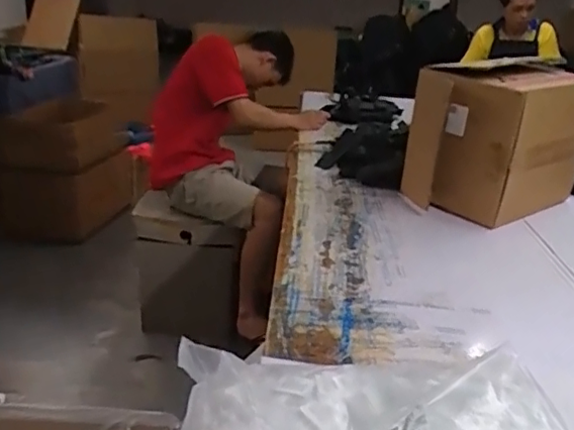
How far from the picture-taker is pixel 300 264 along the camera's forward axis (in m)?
1.177

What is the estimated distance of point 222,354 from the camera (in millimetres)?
733

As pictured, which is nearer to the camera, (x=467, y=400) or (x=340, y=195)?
(x=467, y=400)

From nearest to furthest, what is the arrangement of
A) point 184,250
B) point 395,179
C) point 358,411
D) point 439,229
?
point 358,411 < point 439,229 < point 395,179 < point 184,250

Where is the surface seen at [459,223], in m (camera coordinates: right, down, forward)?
(0.427, 0.021, 1.425)

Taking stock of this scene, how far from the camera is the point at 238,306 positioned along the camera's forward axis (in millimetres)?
2089

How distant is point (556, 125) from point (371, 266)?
670mm

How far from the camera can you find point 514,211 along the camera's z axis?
58.22 inches

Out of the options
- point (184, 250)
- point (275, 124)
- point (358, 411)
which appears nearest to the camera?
point (358, 411)

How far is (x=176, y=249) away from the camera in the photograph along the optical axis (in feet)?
7.247

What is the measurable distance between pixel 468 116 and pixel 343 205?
389 millimetres

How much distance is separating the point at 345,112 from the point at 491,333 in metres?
1.874

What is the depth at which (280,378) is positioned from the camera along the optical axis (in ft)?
2.278

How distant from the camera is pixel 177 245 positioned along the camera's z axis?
219.9 centimetres

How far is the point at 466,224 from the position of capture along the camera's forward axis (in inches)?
56.46

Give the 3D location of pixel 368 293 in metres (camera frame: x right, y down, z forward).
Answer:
(0.154, 0.148, 1.090)

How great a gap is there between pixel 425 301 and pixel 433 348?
0.535 feet

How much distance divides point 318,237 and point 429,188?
365 mm

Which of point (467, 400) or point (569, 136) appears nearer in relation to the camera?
point (467, 400)

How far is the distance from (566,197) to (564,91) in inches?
14.09

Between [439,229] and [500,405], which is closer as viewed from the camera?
[500,405]

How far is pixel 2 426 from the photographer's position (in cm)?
87.3

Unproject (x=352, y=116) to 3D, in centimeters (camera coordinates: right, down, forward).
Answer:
(30.4, -46.0, 268.7)
